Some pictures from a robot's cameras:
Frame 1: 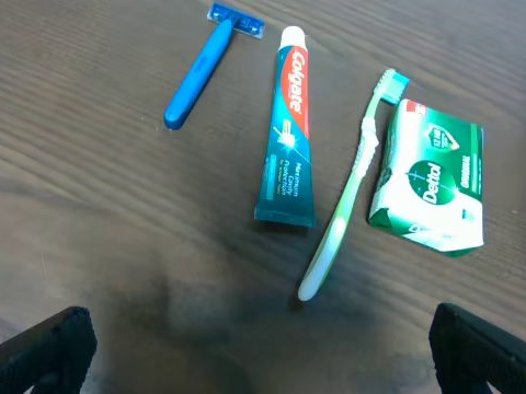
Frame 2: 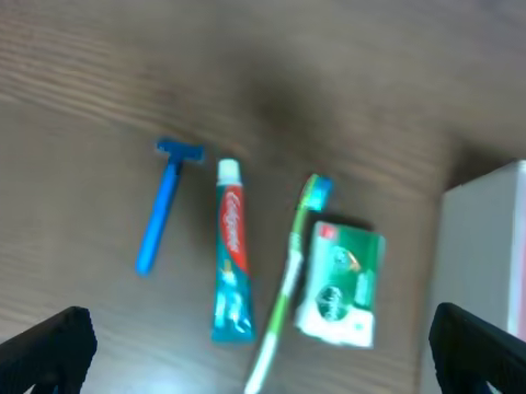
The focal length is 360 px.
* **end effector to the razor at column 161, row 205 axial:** 19 cm
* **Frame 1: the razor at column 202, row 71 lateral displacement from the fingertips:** left: 3 cm
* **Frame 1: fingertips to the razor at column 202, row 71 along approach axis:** 17 cm
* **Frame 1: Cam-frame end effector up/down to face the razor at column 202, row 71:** up
